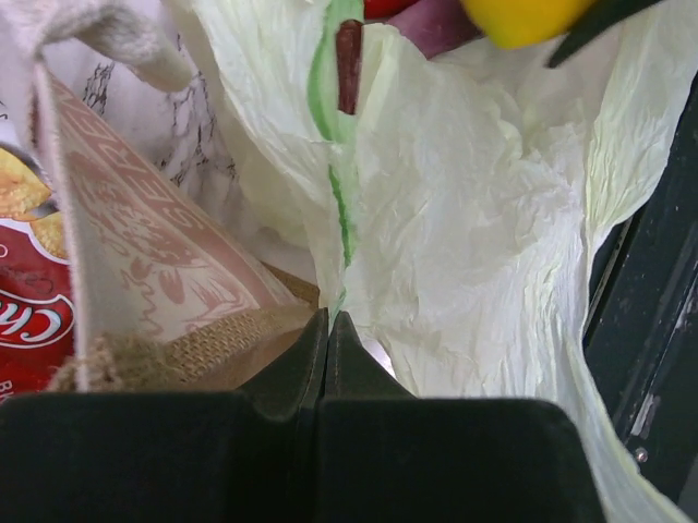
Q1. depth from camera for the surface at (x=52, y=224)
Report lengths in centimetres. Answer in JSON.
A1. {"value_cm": 20.5}

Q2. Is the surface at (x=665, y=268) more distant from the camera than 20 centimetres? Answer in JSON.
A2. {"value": true}

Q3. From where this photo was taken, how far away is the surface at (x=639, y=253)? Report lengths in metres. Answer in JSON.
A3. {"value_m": 0.344}

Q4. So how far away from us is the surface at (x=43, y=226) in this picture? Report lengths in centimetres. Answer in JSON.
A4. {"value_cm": 20.2}

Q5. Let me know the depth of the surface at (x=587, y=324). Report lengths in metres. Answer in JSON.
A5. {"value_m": 0.346}

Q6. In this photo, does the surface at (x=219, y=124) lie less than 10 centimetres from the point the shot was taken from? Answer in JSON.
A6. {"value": false}

